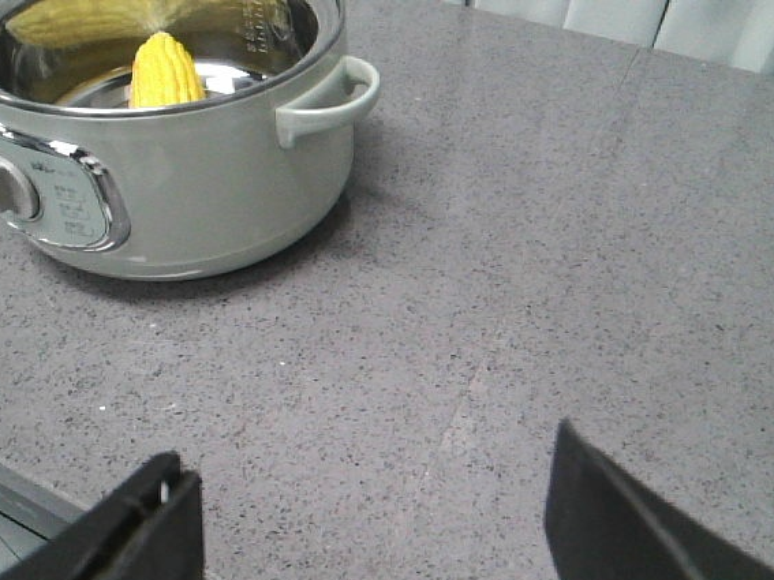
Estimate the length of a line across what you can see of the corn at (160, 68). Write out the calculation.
True span ≈ 4.0 cm
Edges: (133, 71), (193, 66)
Apparent span = √((193 − 133)² + (71 − 66)²) = 60 px
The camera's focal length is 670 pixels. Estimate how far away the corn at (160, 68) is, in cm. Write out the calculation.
Distance from the camera = focal length × true span ÷ apparent span = 670 × 4.0 ÷ 60 = 44.7 cm
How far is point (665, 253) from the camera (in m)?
0.47
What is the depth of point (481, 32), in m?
0.69
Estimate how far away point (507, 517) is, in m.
0.34
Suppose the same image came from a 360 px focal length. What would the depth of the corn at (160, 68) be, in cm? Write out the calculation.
Distance from the camera = focal length × true span ÷ apparent span = 360 × 4.0 ÷ 60 = 24.0 cm
